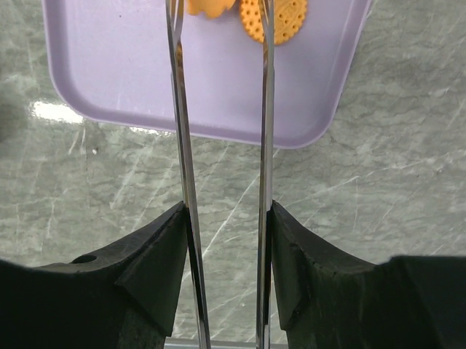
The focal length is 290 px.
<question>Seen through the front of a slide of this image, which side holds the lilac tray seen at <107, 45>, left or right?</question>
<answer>left</answer>
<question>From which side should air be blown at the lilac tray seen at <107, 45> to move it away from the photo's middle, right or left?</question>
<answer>right</answer>
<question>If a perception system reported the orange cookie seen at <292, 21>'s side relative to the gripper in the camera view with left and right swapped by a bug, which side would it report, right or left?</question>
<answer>left</answer>
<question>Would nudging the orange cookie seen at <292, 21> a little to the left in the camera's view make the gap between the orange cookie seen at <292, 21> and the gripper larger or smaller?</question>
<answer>smaller</answer>
